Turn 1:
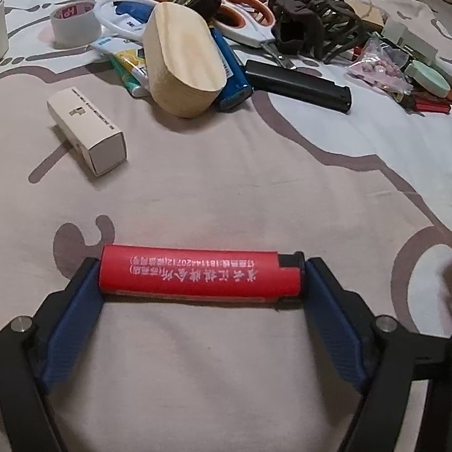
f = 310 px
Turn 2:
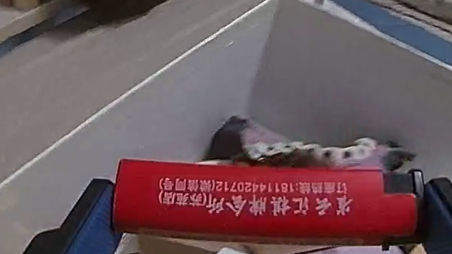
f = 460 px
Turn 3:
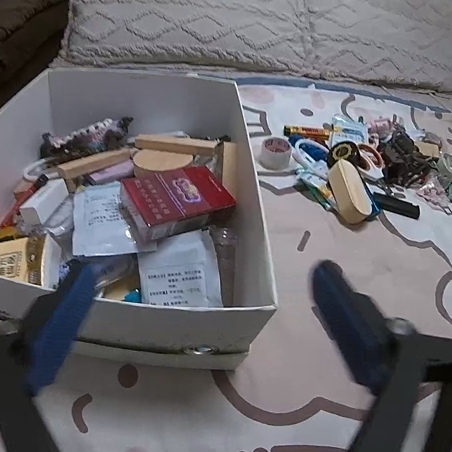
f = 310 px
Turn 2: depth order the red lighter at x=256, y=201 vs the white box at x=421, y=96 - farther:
white box
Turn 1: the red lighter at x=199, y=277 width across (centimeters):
1.9
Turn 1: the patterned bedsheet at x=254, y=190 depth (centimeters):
13.9
